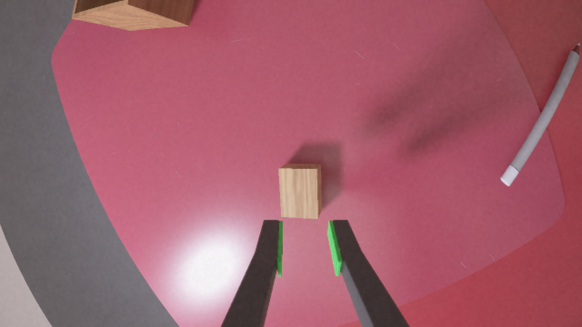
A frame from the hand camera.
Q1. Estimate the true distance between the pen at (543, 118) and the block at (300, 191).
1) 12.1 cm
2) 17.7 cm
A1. 2

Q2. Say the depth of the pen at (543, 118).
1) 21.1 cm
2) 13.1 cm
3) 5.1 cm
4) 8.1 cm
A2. 2

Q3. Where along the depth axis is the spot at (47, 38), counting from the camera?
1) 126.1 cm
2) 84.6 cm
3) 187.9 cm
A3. 1

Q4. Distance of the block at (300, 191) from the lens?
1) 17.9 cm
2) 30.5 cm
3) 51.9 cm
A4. 1

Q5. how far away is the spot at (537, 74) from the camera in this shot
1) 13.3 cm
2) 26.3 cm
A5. 1

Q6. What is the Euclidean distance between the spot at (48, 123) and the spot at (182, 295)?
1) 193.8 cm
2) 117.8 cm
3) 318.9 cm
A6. 1

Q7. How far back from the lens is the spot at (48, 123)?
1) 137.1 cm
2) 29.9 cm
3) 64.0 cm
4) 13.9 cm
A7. 1

